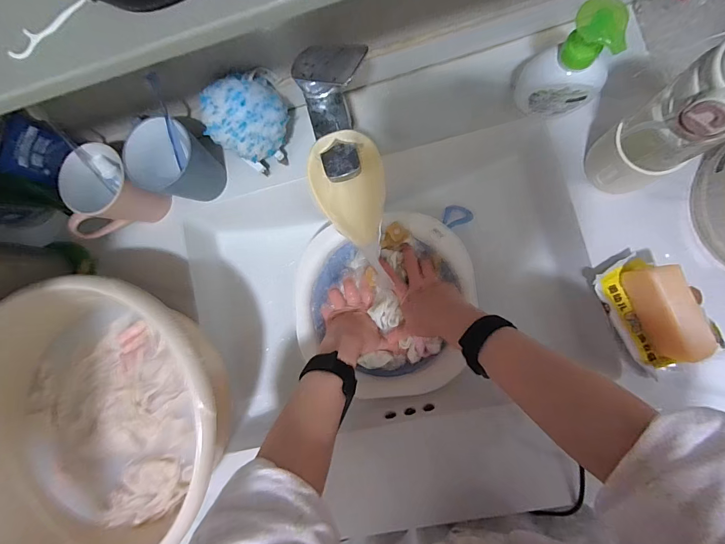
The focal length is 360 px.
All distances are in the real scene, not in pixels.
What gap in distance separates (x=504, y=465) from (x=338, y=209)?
37.6cm

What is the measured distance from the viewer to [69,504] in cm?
48.3

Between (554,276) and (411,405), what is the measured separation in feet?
0.909

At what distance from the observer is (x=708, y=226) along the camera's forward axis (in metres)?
0.423

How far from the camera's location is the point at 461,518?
45.6cm

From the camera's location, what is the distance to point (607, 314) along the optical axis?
44.1 cm

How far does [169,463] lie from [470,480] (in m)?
0.383

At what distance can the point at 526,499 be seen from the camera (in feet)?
1.417

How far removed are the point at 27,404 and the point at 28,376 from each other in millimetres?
37

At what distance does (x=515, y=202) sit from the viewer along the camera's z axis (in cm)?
55.8

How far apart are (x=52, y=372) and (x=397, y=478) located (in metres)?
0.493

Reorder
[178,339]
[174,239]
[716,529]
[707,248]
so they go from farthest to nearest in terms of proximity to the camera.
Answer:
[174,239] > [707,248] > [178,339] > [716,529]

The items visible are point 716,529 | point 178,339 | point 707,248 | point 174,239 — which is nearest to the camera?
point 716,529

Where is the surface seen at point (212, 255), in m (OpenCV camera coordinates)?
(-0.242, -0.027, 0.584)

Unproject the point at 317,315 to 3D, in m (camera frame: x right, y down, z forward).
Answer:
(-0.070, 0.068, 0.566)

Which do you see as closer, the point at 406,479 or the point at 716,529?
the point at 716,529

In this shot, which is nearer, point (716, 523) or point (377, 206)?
point (716, 523)

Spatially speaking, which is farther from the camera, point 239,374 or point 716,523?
point 239,374

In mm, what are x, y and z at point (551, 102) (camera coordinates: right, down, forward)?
(222, -200, 427)

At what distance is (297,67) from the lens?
39.0 cm

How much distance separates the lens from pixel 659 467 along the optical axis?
220mm

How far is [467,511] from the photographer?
455 mm

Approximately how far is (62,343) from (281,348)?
0.987 ft
